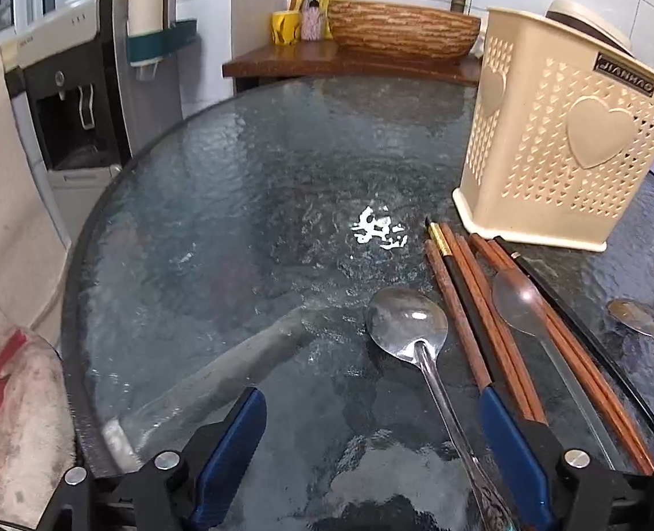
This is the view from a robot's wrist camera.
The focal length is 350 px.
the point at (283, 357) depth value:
16cm.
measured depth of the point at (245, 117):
40cm.
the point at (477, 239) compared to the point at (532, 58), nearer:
The point at (532, 58).
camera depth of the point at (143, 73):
59cm.
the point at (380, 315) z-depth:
18cm.
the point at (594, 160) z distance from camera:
17cm.
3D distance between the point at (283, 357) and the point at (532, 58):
20cm.
